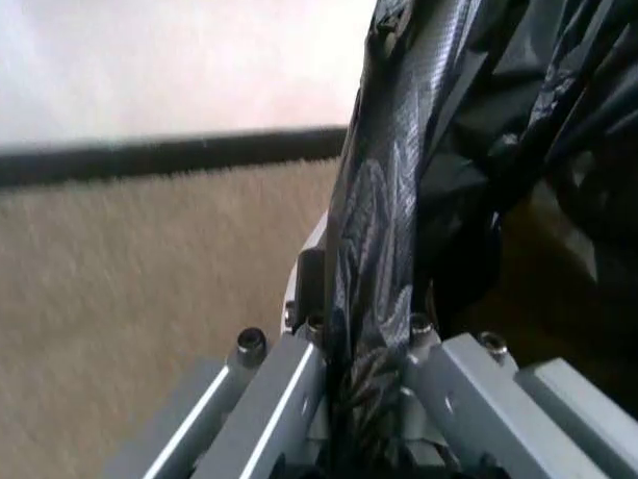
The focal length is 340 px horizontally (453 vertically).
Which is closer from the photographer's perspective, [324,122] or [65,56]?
[65,56]

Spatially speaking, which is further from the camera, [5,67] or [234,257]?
[234,257]

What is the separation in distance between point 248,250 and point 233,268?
0.03 m

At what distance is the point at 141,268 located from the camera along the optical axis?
1.335 ft

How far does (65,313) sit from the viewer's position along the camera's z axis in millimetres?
364

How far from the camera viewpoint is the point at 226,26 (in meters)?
0.34

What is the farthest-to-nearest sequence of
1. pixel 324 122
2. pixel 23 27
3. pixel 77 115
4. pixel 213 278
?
pixel 324 122 > pixel 213 278 > pixel 77 115 > pixel 23 27

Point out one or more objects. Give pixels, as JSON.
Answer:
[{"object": "black film", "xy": [377, 302]}]

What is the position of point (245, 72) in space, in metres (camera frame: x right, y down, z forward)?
(-0.084, -0.143, 0.384)

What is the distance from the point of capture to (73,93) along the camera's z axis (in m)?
0.33

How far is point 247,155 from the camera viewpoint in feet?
1.59

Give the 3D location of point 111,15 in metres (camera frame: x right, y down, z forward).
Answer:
(-0.181, -0.147, 0.291)

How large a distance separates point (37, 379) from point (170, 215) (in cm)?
19.0

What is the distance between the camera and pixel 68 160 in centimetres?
38.7

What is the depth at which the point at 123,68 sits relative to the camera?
33.1 centimetres

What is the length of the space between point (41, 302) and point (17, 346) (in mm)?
38

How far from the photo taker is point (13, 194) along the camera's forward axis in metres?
0.39

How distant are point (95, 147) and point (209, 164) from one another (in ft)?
0.45
